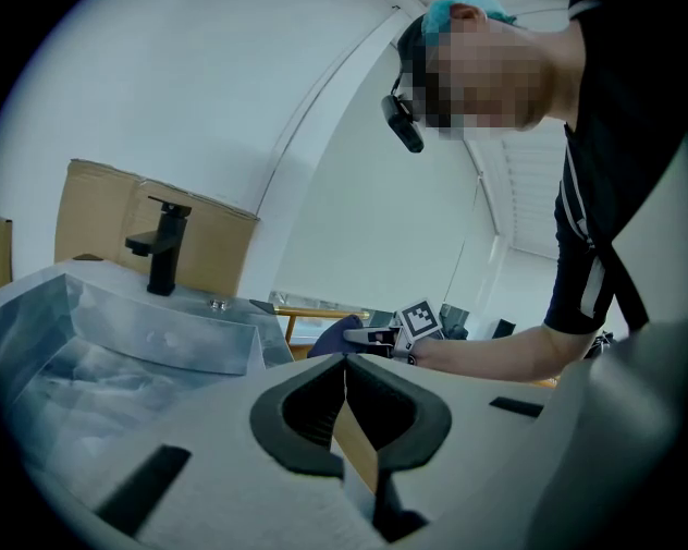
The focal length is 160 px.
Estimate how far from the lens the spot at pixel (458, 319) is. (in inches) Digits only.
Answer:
105.7
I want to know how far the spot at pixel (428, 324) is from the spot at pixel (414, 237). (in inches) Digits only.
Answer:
36.7
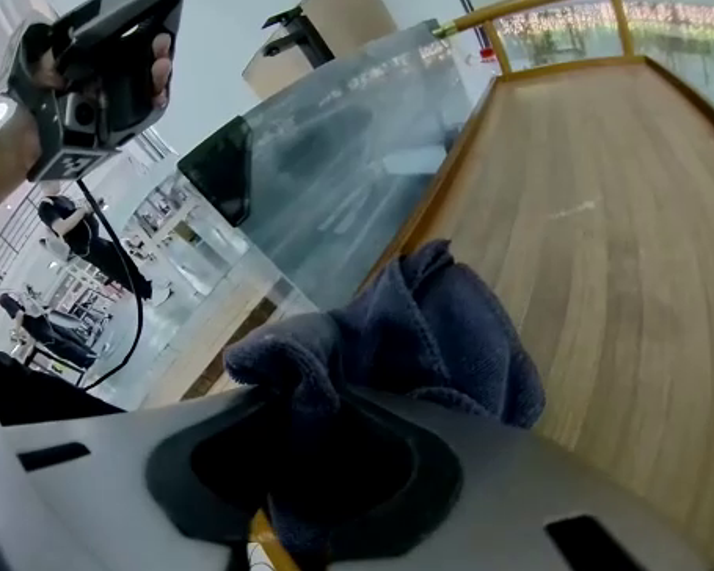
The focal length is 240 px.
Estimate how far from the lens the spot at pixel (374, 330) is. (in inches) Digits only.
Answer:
4.6
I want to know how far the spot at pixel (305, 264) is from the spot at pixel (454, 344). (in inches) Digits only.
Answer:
5.6
